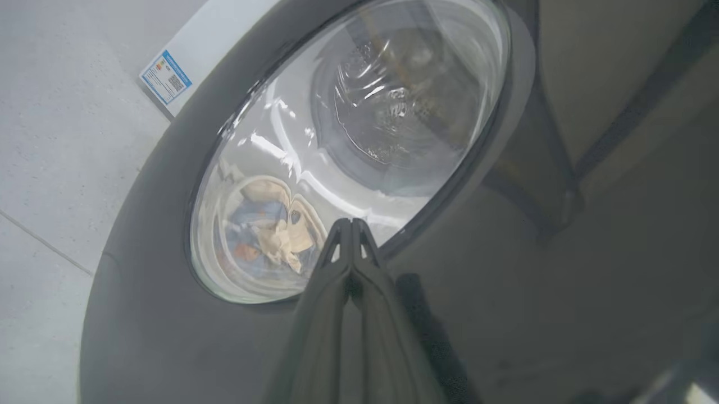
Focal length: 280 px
[request] Is the blue label at x=166, y=77 nearer the camera than the spot at pixel x=56, y=197, or is it the reverse?
[reply] Between the blue label at x=166, y=77 and the spot at pixel x=56, y=197, the lens is nearest to the spot at pixel x=56, y=197.
[request] distance camera the spot at pixel x=82, y=130
(Unit: m) A rough figure will do.
[reply] The spot at pixel x=82, y=130 appears at a camera distance of 0.47 meters.
[request] Identify whichever of the spot at pixel x=60, y=34 and the spot at pixel x=106, y=15 lies farther from the camera.
[reply] Of the spot at pixel x=60, y=34 and the spot at pixel x=106, y=15, the more remote from the camera is the spot at pixel x=106, y=15.
[request] what is distance of the spot at pixel x=95, y=116 to the camera
(Unit: m) A rough figure will do.
[reply] In camera coordinates, the spot at pixel x=95, y=116 has a depth of 0.49 meters.
